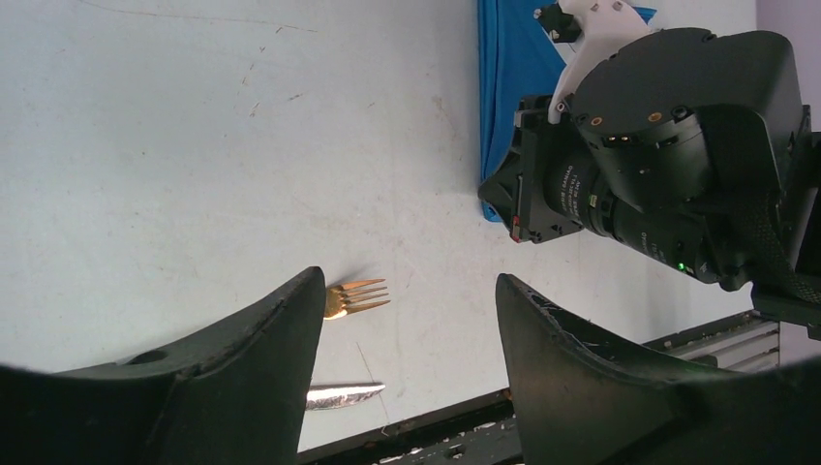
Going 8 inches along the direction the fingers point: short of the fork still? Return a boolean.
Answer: False
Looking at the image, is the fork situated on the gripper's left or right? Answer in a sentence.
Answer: Measured against the claw, the fork lies left.
